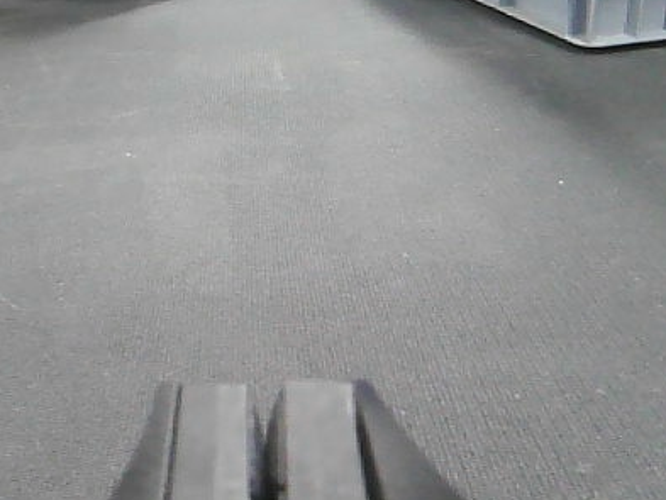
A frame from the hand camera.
Estimate how far from the lens the spot at pixel <294, 63> is.
A. 0.796 metres
B. 1.929 metres
C. 1.239 metres
A
which is deeper the spot at pixel <590, 161> or the spot at pixel <621, 12>
A. the spot at pixel <590, 161>
B. the spot at pixel <621, 12>
B
Pick the farther one: the spot at pixel <616, 370> or the spot at pixel <414, 139>.
A. the spot at pixel <616, 370>
B. the spot at pixel <414, 139>
B
Give me the range from the camera to the spot at pixel <519, 426>.
A. 0.714 metres
B. 1.536 metres
C. 3.306 metres
D. 0.332 metres
D
the spot at pixel <77, 361> further than 0.21 metres from cam
A. No
B. Yes
B
Estimate the real-world distance between the spot at pixel <414, 139> and the spot at pixel <294, 63>.
A. 0.430 metres
B. 0.234 metres
B
